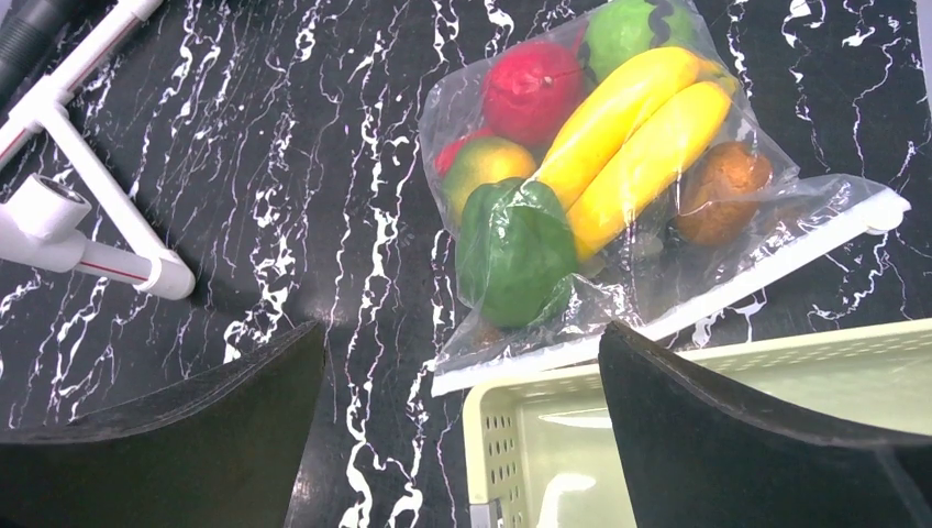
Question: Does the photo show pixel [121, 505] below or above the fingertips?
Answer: Below

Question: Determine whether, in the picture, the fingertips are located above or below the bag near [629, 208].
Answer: Below

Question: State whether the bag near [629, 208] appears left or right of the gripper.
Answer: Right

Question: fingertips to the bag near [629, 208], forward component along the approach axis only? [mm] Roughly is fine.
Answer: 124mm

